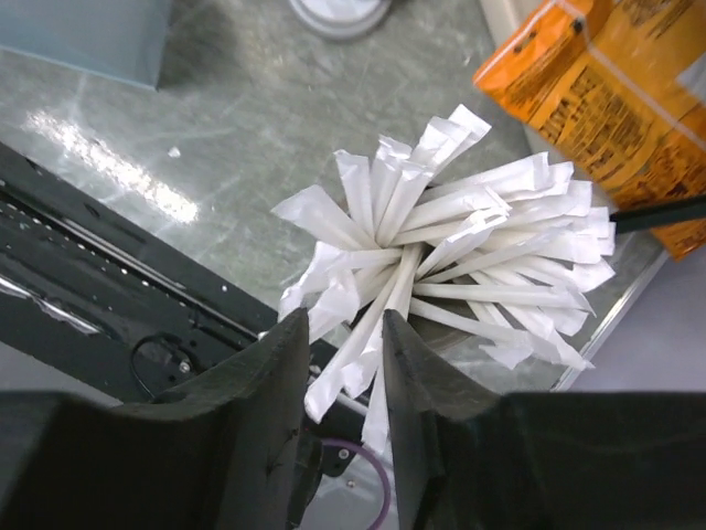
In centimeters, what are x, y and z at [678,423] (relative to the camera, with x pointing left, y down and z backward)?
(-2.4, 1.2, -3.2)

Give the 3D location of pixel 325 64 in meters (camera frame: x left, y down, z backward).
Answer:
(0.030, -0.167, -0.366)

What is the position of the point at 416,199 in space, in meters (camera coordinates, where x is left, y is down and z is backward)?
(-0.024, -0.027, -0.188)

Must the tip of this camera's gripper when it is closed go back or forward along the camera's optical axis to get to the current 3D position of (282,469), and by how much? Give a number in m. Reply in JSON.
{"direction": "back", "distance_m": 0.048}

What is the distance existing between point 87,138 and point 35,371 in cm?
21.8

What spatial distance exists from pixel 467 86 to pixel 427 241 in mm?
234

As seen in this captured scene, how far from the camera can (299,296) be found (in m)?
0.195

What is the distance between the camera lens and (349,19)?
1.112 ft

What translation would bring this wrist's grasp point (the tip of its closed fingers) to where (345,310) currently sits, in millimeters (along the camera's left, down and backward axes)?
(2, 4, -52)

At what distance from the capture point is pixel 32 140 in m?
0.361

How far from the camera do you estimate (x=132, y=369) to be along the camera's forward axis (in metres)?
0.401

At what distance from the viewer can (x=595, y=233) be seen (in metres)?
0.181

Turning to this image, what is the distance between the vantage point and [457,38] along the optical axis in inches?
14.54

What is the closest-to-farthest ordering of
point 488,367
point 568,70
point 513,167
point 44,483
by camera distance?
point 44,483, point 513,167, point 568,70, point 488,367

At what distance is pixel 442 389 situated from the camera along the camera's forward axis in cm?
8.0

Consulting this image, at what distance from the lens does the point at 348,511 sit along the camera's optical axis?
453 millimetres

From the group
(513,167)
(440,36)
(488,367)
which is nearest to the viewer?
(513,167)

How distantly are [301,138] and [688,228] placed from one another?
35.3 centimetres

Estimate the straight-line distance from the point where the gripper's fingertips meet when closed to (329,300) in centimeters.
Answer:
4.7

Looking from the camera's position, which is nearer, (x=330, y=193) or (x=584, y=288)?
(x=584, y=288)

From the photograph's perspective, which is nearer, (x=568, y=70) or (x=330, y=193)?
(x=568, y=70)

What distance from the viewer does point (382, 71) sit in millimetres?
370

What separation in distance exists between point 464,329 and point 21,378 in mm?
411

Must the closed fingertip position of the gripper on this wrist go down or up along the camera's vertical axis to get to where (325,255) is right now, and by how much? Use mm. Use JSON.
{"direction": "up", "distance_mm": 22}

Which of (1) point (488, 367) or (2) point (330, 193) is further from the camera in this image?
(1) point (488, 367)

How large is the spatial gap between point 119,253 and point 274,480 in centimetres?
35.9
